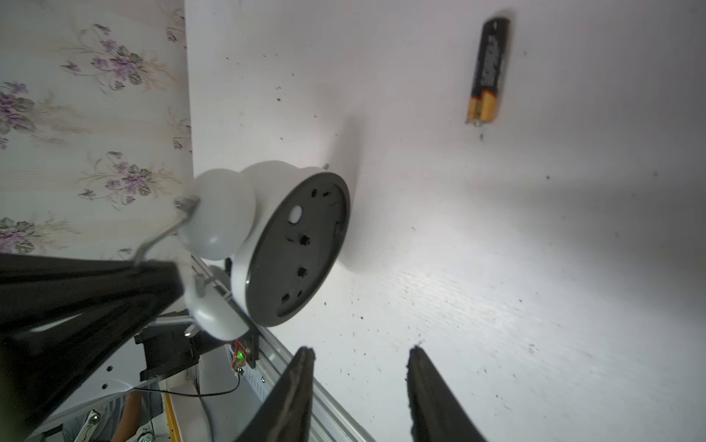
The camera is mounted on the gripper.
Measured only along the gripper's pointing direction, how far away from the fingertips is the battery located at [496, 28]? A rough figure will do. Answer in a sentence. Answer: Moving straight along its axis, the tool tip reaches the level of the battery located at [496, 28] after 0.10 m.
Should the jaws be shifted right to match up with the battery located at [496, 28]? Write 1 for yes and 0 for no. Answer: 1
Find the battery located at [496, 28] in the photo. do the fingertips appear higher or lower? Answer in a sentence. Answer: The fingertips are lower in the photo.
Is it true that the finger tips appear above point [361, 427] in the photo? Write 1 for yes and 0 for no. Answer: 1.
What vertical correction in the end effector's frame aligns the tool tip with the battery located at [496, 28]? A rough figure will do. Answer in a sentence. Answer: The up/down move of the end effector in its own frame that lines it up with the battery located at [496, 28] is 0.11 m up.
